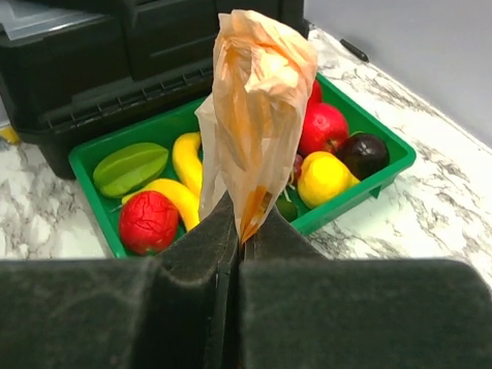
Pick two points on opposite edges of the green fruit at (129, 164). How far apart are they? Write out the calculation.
Physical size ≈ 5.3 cm
Endpoints: (122, 149), (140, 185)
Size in pixels = √((140 − 122)² + (185 − 149)²) = 40 px
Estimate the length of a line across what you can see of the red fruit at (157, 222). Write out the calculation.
Physical size ≈ 6.3 cm
Endpoints: (119, 222), (178, 222)
Size in pixels = 178 − 119 = 59 px
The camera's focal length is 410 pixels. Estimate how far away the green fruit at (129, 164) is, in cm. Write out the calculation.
Depth = focal length × physical size ÷ size in pixels = 410 × 5.3 ÷ 40 = 54.3 cm
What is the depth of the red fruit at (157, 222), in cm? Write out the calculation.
Depth = focal length × physical size ÷ size in pixels = 410 × 6.3 ÷ 59 = 43.8 cm
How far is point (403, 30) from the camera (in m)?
0.686
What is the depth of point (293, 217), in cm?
46.9
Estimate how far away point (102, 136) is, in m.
0.512
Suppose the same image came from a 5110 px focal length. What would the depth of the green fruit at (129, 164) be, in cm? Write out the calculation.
Depth = focal length × physical size ÷ size in pixels = 5110 × 5.3 ÷ 40 = 677.1 cm
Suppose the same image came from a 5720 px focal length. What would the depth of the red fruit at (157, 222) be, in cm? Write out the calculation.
Depth = focal length × physical size ÷ size in pixels = 5720 × 6.3 ÷ 59 = 610.8 cm
